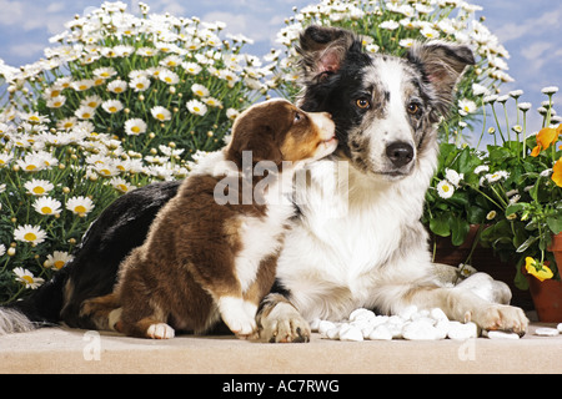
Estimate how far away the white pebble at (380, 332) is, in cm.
243.2
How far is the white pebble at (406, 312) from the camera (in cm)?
281.2
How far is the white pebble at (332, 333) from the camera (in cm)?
250.1
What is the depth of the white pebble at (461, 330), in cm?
244.9
